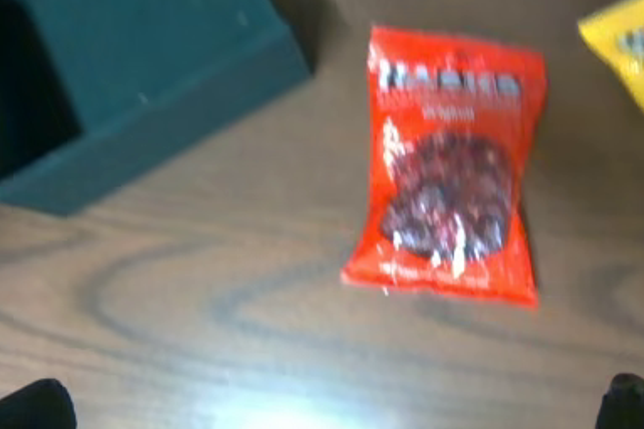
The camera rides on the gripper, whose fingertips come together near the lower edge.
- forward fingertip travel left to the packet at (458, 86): 266 mm
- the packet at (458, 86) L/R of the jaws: right
